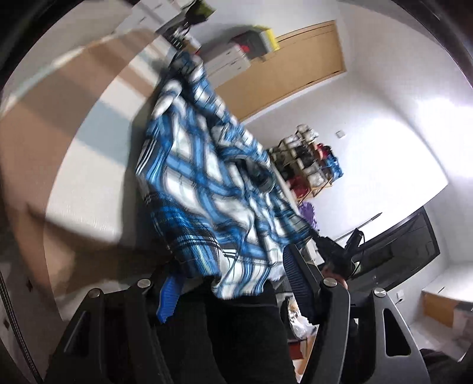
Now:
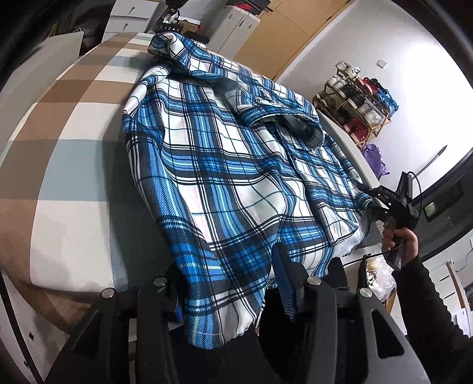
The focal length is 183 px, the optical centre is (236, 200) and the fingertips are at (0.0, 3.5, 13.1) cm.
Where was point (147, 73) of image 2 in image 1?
[169, 84]
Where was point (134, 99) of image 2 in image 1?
[163, 105]
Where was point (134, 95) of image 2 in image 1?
[164, 102]
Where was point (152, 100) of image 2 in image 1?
[170, 111]
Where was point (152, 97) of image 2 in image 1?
[171, 109]
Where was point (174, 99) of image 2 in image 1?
[183, 117]
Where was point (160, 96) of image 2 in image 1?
[176, 110]
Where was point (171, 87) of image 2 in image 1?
[181, 105]
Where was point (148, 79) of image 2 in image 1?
[174, 93]
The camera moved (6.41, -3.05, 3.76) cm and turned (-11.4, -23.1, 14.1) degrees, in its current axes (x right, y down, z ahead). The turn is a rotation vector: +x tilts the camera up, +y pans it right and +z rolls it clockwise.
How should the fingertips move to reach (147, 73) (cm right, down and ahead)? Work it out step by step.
In image 1: (169, 84)
Lens distortion: too large to triangulate
Estimated depth ≈ 18.7 cm
Right of the camera ≈ -12.5 cm
Down from the camera ≈ -17.8 cm
Offset = (right, down, depth) - fingertips = (-12.5, -17.8, 18.7) - (0.0, 3.5, 13.1) = (-12.5, -21.3, 5.6) cm
If I closed now, would that point be between the fingertips? no
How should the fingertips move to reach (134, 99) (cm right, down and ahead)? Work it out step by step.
In image 1: (163, 105)
Lens distortion: too large to triangulate
Estimated depth ≈ 14.5 cm
Right of the camera ≈ -10.5 cm
Down from the camera ≈ -10.5 cm
Offset = (right, down, depth) - fingertips = (-10.5, -10.5, 14.5) - (0.0, 3.5, 13.1) = (-10.5, -14.0, 1.4) cm
If I closed now, would that point be between the fingertips? no
